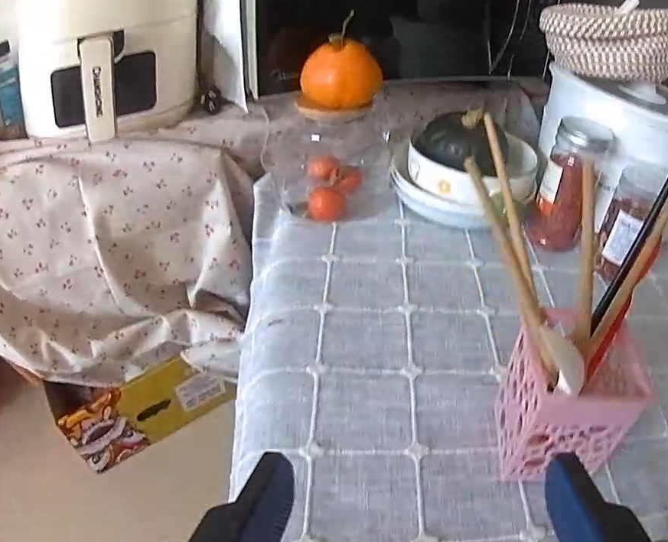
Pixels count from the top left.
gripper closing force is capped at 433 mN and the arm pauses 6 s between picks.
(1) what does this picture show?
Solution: a cloth-covered table with a pink utensil holder, jars, bowls and some produce, next to a cream kitchen appliance.
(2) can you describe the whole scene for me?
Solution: a table with a grey gridded cloth holds a pink utensil holder, a clear jar with red fruit inside and an orange fruit on its lid, and a dark green squash in a bowl. a cream appliance sits on a cloth-draped surface to the left, with a yellow box below it. two dark gripper fingers poke in at the bottom of the view.
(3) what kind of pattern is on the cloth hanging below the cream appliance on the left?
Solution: it has small red printed motifs scattered over a pale background.
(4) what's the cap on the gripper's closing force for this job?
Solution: the closing force is capped at 433 mN.
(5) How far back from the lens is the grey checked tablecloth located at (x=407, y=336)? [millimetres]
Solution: 384 mm
